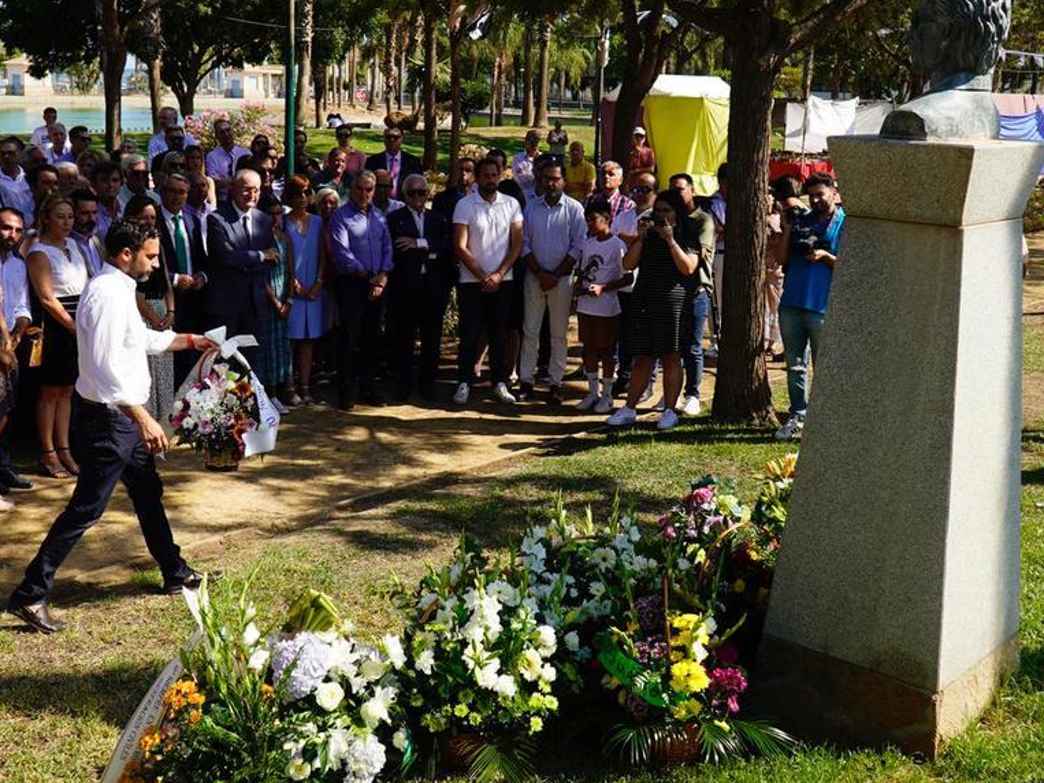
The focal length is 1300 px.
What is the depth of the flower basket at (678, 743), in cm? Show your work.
Edge pixels: (650, 745), (702, 745)
Real size ≈ 20.2 cm
Size in pixels = 702 − 650 = 52 px
Distance = focal length × real size / size in pixels = 1300 × 20.2 / 52 = 505.0 cm
